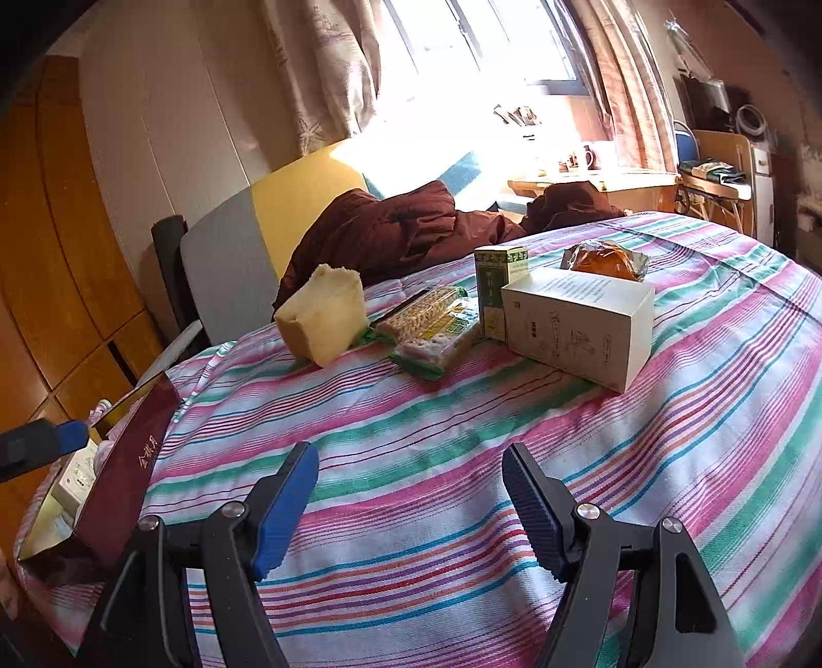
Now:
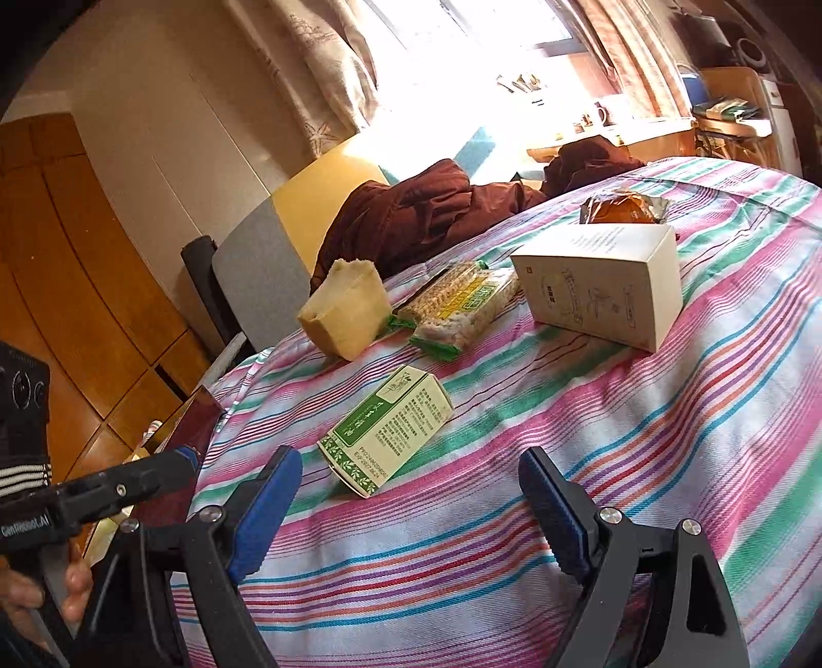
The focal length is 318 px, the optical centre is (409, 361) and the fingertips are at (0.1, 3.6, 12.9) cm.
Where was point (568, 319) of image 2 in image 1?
[545, 354]
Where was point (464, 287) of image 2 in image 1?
[445, 311]
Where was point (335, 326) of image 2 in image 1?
[314, 331]
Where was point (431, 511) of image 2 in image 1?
[415, 521]
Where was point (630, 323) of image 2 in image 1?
[604, 366]
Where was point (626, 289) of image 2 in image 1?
[607, 336]
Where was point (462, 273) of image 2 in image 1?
[441, 296]
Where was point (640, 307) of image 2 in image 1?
[617, 353]
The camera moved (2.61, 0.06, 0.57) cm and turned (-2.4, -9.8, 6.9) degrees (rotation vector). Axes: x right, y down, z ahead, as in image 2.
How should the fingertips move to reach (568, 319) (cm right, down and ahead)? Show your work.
Same point in image 1: (545, 354)
Lens distortion: too large to triangulate
Depth ~ 17.5 cm
Right of the camera ~ 9.7 cm
Down from the camera ~ -2.6 cm
From the fingertips = (right, down, depth) - fingertips = (9.7, -2.6, 17.5) - (0.1, 3.6, 12.9) = (9.6, -6.2, 4.6) cm
Between the fingers? no
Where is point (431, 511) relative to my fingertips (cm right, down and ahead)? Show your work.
Same point in image 1: (415, 521)
Lens distortion: small
Corrected for the turn = (415, 521) rotated by (2.4, 9.8, -6.9) degrees = (488, 503)
Parallax in x = 488 - 431 = 57 px
Pixels from centre = 488 - 409 = 79 px
Depth = (focal length * move right - pixels from centre * move ahead) / parallax = (318 * 2.61 - 79 * 0.57) / 57 = (829.98 - 45.03) / 57 = 784.95 / 57 = 13.8 cm
Right of the camera ~ 1.0 cm
Down from the camera ~ 7.1 cm
From the fingertips = (right, down, depth) - fingertips = (1.0, 7.1, 13.8) - (0.1, 3.6, 12.9) = (0.9, 3.5, 0.9) cm
Between the fingers? no
